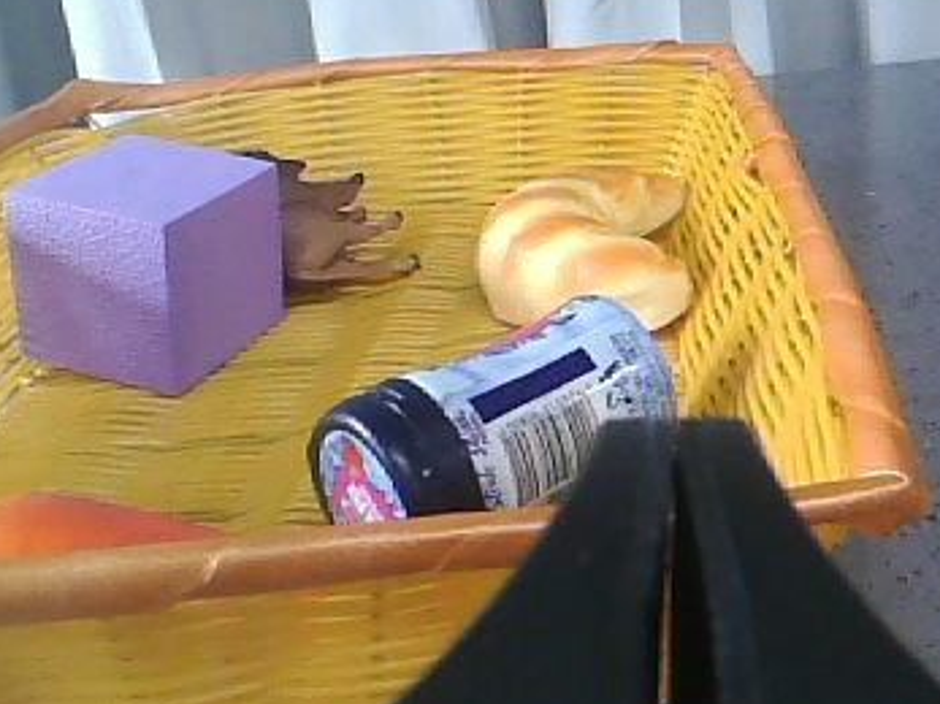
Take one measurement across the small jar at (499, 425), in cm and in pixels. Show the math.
Physical size ≈ 9.0 cm
Edge pixels: (321, 502), (664, 355)
Apparent size = √((664 - 321)² + (502 - 355)²) = 373 px
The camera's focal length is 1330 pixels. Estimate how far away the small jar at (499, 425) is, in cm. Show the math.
Depth = focal length · physical size / apparent size = 1330 · 9.0 / 373 = 32.1 cm
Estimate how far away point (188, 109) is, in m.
0.556
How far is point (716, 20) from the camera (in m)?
0.748
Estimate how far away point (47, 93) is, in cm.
77.7
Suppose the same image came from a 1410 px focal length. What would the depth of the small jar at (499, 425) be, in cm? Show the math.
Depth = focal length · physical size / apparent size = 1410 · 9.0 / 373 = 34.0 cm
